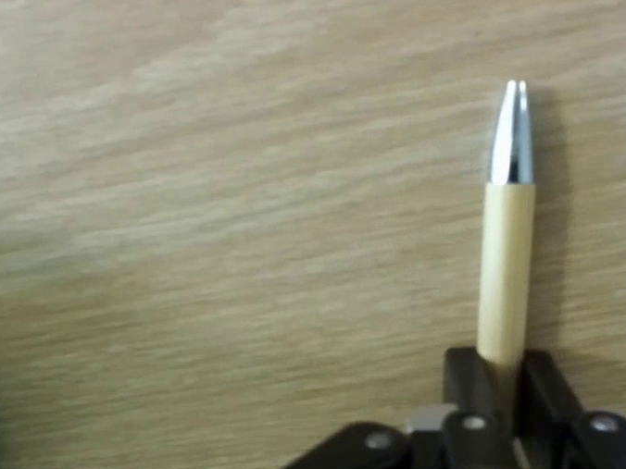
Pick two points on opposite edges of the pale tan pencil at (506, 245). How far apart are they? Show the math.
True span ≈ 1.1 cm
Edge pixels: (481, 244), (532, 248)
Span in the image = √((532 - 481)² + (248 - 244)²) = 51 px
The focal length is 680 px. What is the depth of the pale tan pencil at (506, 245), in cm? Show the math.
Distance from the camera = focal length · true span / span in the image = 680 · 1.1 / 51 = 14.7 cm
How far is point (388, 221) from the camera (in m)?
0.159
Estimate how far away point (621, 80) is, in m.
0.150
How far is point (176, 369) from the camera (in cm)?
17.0
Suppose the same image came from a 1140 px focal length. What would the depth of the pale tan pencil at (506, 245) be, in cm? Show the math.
Distance from the camera = focal length · true span / span in the image = 1140 · 1.1 / 51 = 24.6 cm
